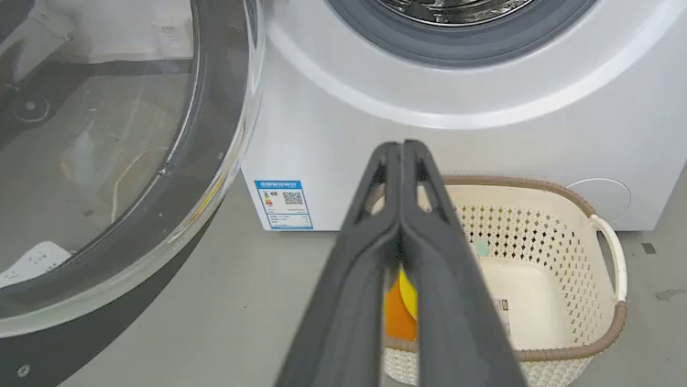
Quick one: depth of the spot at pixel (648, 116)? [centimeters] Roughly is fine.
49 cm
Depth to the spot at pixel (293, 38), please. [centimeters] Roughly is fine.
52 cm
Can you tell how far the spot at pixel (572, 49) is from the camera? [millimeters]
463 mm
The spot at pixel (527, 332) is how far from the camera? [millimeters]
593 mm
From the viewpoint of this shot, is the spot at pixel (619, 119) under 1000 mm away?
Yep
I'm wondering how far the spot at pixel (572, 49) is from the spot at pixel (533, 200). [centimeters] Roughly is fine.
21 cm
